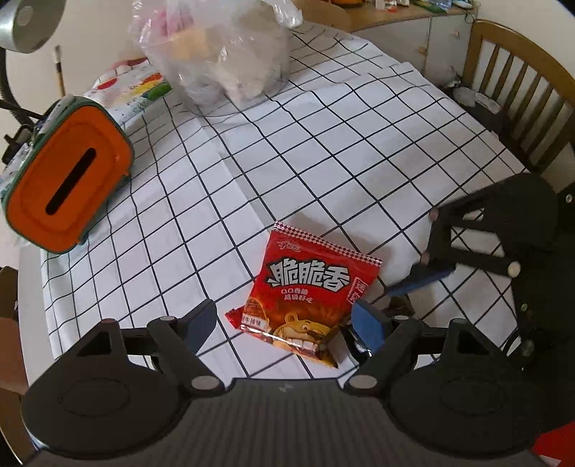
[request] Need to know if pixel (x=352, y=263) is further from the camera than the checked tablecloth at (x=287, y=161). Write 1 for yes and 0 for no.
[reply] 0
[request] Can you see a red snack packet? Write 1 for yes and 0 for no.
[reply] 1
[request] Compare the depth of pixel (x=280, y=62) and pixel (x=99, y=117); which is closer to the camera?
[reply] Pixel (x=99, y=117)
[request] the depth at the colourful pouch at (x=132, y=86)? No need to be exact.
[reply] 43 cm
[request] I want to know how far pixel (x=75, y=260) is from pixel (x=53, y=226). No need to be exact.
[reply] 7 cm
